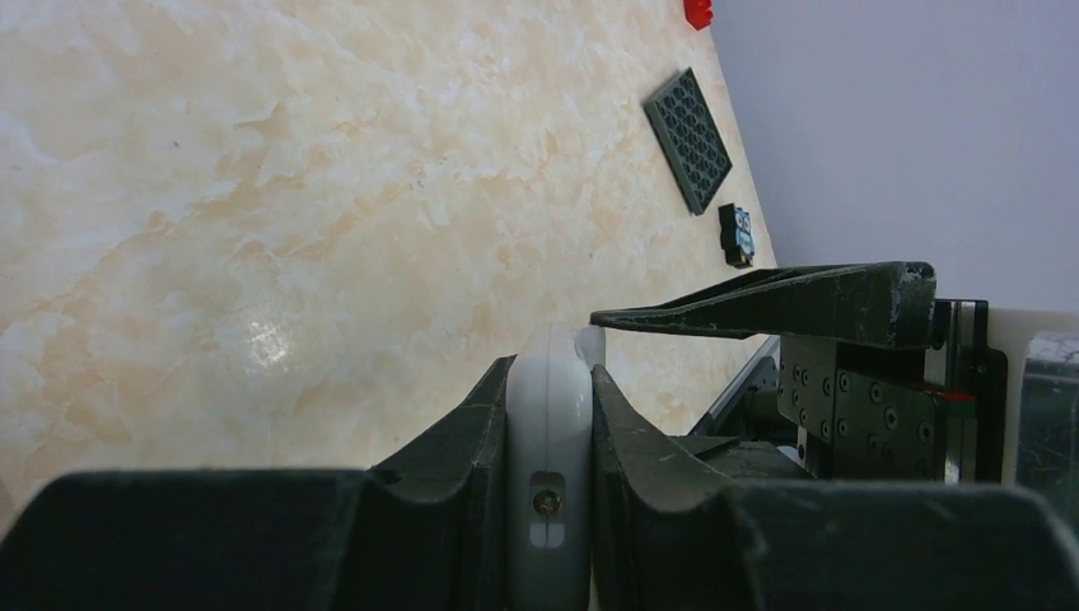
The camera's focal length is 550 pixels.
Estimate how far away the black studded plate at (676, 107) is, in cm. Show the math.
True size: about 13.1 cm
Edge pixels: (666, 84), (713, 195)
Size in the image = sqrt((713 - 666)^2 + (195 - 84)^2) = 121 px
Depth = focal length * true size / size in the image = 550 * 13.1 / 121 = 59.5 cm
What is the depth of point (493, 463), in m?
0.084
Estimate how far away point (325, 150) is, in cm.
27.7
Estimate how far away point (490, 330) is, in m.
0.342
